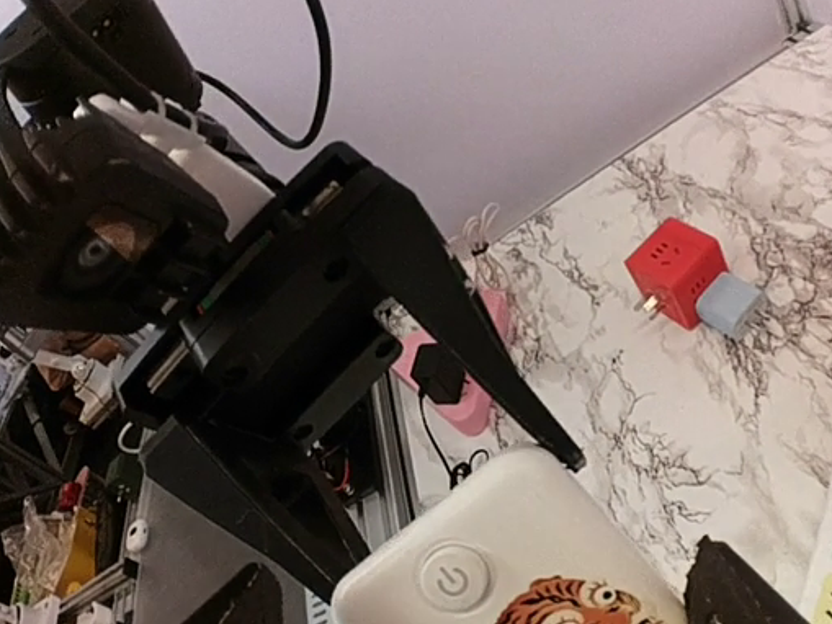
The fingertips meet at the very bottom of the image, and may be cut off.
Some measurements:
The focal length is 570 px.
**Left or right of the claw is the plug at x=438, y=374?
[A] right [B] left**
[B]

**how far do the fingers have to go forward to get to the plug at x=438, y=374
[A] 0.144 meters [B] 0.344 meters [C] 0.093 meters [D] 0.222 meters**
[B]

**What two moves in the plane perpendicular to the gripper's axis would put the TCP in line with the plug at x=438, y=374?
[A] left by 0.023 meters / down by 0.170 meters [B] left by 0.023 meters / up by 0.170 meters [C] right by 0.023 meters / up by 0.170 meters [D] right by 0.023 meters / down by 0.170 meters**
[A]

